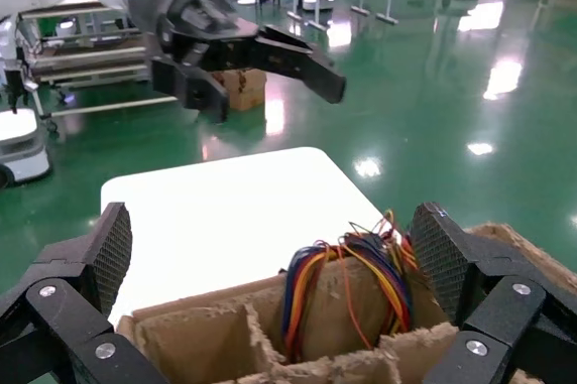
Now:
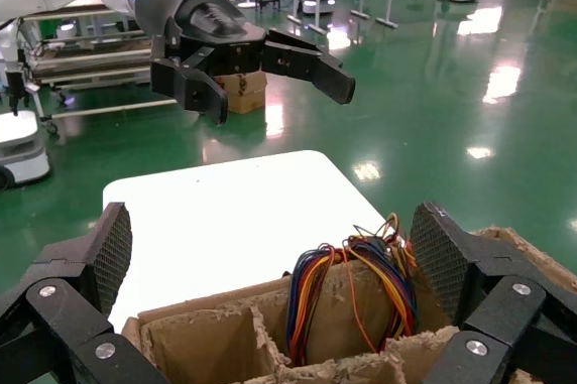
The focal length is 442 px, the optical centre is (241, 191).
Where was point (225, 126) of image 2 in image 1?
[226, 123]
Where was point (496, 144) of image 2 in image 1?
[497, 140]
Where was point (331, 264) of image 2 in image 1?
[326, 261]
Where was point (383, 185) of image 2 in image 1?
[383, 182]
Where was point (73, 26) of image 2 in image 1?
[72, 24]
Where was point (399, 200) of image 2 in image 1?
[399, 197]
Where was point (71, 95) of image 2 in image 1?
[70, 93]
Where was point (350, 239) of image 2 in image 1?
[346, 236]
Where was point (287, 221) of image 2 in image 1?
[286, 218]
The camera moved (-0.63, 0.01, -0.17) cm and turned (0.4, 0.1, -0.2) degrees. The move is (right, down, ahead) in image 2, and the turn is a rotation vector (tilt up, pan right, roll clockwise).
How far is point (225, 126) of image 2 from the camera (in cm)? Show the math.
Match in image 1: (226, 123)
Lens distortion: small
Without the rotation = (226, 123) rotated by (-0.4, -0.1, 0.2) degrees = (225, 126)
Parallax in x = 225 - 225 = 0 px, too small to triangulate
Estimated depth ≈ 311.7 cm
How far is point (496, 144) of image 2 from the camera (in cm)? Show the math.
Match in image 1: (497, 140)
Lens distortion: small
Without the rotation = (497, 140) rotated by (-0.4, -0.1, 0.2) degrees = (496, 144)
Parallax in x = 496 - 496 = 0 px, too small to triangulate
Estimated depth ≈ 276.3 cm
